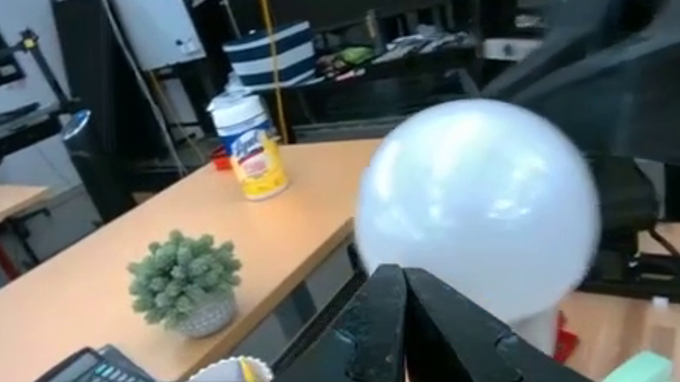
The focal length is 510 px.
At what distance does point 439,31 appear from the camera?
2.334m

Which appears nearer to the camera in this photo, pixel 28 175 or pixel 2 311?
pixel 2 311

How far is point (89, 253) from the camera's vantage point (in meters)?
1.149

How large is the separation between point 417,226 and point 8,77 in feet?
11.421

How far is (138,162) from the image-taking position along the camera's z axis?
4237mm

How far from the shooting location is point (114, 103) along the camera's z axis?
12.475 feet

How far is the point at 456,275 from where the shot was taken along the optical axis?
11.6cm

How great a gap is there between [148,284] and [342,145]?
0.766m

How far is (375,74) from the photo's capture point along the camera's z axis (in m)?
2.236

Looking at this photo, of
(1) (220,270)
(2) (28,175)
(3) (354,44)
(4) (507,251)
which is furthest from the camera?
(2) (28,175)

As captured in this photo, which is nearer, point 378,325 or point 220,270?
point 378,325

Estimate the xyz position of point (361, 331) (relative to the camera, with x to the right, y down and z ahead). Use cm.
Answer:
(0.3, 2.0, 7.2)

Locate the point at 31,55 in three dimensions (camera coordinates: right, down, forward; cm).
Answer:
(-167.9, -73.9, 277.3)

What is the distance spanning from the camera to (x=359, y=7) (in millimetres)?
3453

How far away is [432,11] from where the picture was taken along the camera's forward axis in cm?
330.0

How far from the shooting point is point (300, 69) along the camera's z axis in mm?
2458

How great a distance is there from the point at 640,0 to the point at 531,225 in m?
0.107

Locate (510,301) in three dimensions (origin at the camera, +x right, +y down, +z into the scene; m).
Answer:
(0.039, 0.025, 0.114)

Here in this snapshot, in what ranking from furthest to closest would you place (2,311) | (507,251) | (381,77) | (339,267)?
(381,77), (2,311), (339,267), (507,251)

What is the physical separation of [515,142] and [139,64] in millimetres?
4227

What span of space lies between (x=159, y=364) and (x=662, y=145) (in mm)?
688

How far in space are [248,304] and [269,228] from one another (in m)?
0.247

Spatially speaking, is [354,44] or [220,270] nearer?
[220,270]
